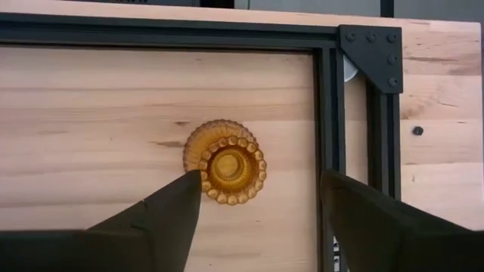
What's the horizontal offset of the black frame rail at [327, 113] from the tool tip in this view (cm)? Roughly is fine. 7 right
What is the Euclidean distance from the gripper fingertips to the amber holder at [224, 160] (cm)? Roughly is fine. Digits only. 4
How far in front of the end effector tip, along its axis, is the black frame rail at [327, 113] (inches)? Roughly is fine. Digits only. 5
